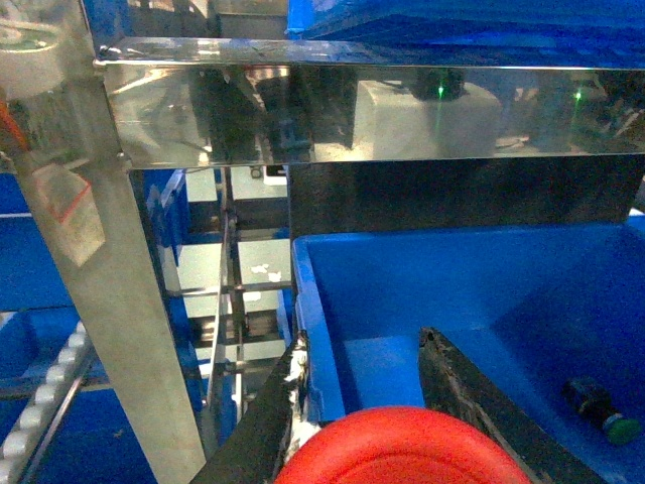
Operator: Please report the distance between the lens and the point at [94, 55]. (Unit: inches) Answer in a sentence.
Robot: The camera sees the point at [94, 55] at a depth of 5 in.
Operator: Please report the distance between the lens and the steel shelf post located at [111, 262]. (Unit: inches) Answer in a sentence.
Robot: The camera sees the steel shelf post located at [111, 262] at a depth of 6 in.
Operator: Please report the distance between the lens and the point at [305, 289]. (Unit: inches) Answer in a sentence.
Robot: The camera sees the point at [305, 289] at a depth of 16 in.
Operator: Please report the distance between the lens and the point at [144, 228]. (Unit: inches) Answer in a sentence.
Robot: The camera sees the point at [144, 228] at a depth of 6 in.
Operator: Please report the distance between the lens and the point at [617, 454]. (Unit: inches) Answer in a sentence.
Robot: The camera sees the point at [617, 454] at a depth of 17 in.
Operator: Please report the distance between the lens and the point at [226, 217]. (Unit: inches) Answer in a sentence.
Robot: The camera sees the point at [226, 217] at a depth of 38 in.
